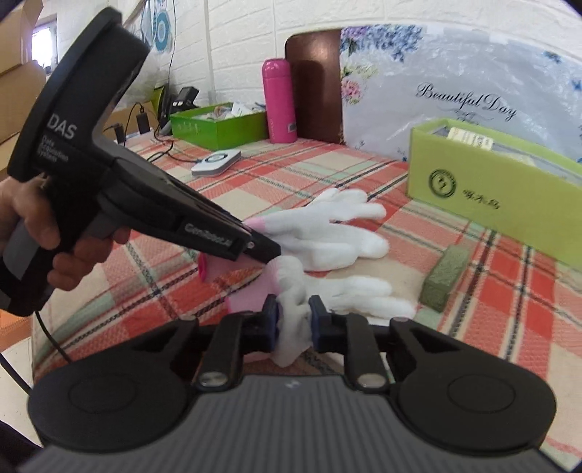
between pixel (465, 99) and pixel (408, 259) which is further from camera Pixel (465, 99).
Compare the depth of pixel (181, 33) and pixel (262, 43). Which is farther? Pixel (181, 33).
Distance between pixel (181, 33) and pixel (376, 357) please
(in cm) Approximately 123.0 centimetres.
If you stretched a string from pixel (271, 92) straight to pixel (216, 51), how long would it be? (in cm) Approximately 40.5 centimetres.
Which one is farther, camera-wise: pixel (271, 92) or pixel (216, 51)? Pixel (216, 51).
